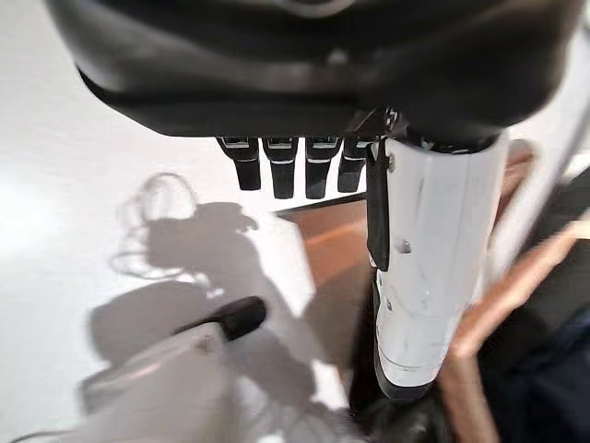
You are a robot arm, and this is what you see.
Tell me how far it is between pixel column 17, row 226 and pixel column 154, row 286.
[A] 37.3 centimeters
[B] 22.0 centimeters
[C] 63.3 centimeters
B
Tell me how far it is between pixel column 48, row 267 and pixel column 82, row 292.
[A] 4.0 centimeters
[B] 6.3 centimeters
B
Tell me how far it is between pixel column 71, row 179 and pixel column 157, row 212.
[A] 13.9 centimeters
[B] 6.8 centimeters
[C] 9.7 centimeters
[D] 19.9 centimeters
A
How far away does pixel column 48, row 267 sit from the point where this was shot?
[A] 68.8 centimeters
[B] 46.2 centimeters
B
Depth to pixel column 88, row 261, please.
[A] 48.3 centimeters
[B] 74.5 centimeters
A
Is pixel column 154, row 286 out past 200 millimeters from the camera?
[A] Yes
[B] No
A
